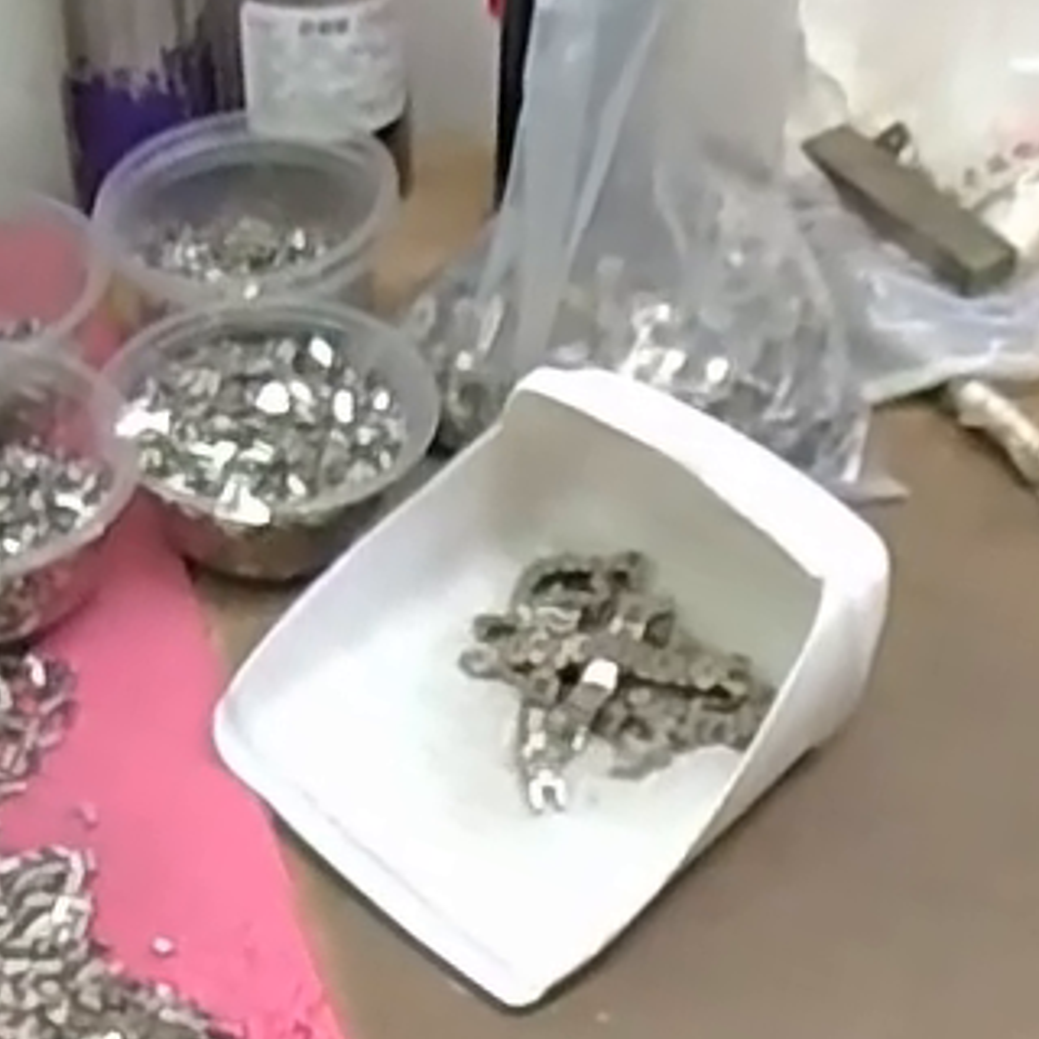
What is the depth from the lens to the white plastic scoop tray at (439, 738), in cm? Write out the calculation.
Edges: (349, 887), (792, 465)
Actual span parallel to the image plane ~ 19.3 cm
Span in pixels = sqrt((792 - 349)**2 + (887 - 465)**2) = 612 px
Focal length ~ 1820 px
Depth = focal length * actual span / span in pixels = 1820 * 19.3 / 612 = 57.4 cm
